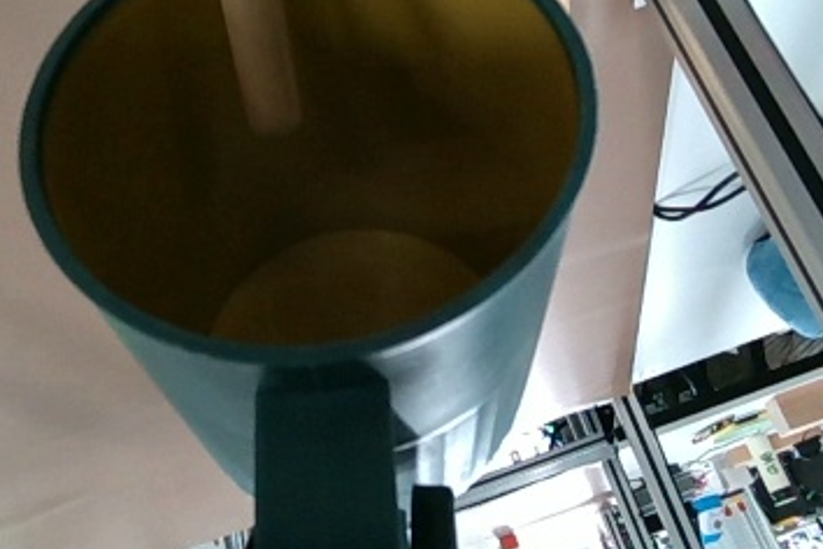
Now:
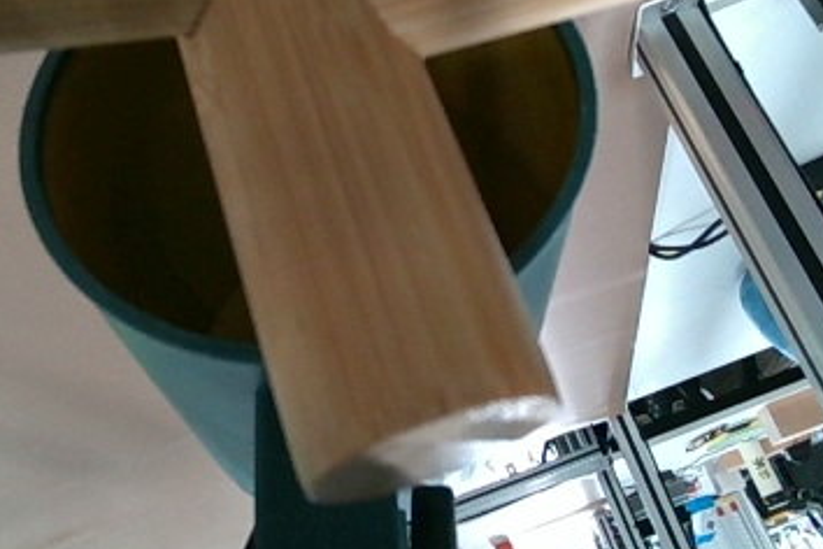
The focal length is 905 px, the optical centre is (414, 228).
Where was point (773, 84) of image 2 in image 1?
[784, 27]
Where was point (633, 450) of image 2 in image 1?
[640, 437]
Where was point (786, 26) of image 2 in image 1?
out of view
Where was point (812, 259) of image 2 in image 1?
[814, 176]
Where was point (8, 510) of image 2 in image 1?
[2, 466]
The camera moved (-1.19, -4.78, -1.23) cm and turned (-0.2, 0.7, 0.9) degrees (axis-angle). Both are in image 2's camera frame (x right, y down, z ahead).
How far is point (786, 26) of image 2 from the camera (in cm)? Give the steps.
Match in image 1: out of view, so can't triangulate
Estimated depth ~ 64.7 cm
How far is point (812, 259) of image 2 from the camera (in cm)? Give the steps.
Match in image 1: (814, 176)
Lens distortion: small
Corrected for the turn = (814, 176) rotated by (0.2, -0.7, -0.9) degrees = (800, 167)
Shift in y = 167 - 259 = -92 px
Pixels from centre = 167 - 228 = -61 px
Depth = (focal length * move down - pixels from centre * move ahead) / shift = (905 * (-4.78) - (-61) * (-1.23)) / (-92) = (-4325.9 - 75.03) / (-92) = -4400.93 / (-92) = 47.8 cm
